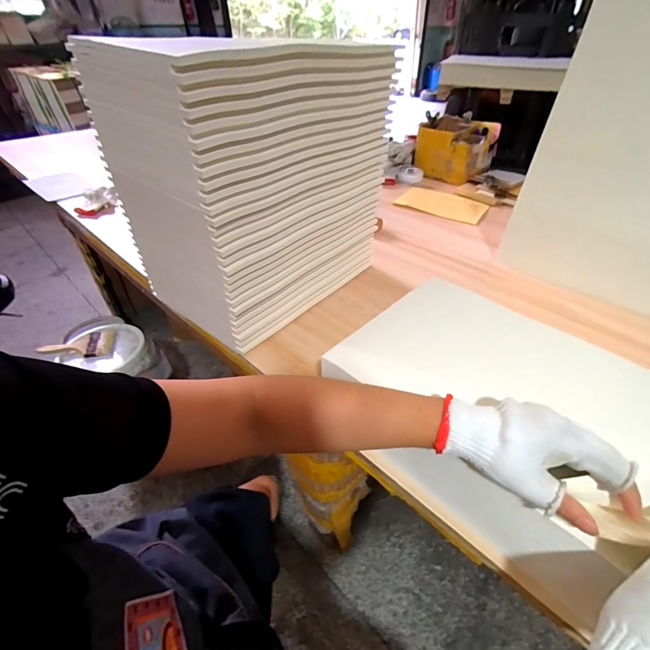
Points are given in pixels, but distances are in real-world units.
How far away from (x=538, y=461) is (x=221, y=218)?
16.16 inches

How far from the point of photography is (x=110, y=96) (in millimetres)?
452

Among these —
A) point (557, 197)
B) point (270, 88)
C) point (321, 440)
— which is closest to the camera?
point (321, 440)

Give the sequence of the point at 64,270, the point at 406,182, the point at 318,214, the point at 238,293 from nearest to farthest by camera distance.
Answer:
the point at 238,293 < the point at 318,214 < the point at 406,182 < the point at 64,270

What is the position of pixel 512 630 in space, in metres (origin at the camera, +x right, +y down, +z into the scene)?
(0.502, 0.812, 0.946)

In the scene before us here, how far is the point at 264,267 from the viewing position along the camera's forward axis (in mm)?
530

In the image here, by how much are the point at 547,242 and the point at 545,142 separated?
202 millimetres

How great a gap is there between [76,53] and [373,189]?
46.1 cm

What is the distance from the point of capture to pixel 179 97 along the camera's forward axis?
351 millimetres

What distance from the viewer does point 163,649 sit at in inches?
11.35

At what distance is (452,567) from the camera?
1.054 m

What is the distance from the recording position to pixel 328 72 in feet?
1.486

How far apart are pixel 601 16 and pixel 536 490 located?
66.8 centimetres

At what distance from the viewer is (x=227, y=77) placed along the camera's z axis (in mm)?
363

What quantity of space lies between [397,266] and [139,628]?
0.735 m

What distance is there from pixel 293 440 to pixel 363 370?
138mm

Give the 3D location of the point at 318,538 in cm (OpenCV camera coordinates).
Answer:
(-1.7, 67.4, 114.2)

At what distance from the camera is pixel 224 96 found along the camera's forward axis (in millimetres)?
369

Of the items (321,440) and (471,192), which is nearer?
(321,440)

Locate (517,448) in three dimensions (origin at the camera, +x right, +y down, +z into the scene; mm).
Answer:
(161, 102, 292)

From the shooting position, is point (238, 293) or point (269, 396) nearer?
point (269, 396)

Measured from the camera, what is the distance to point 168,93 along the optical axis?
1.173 ft
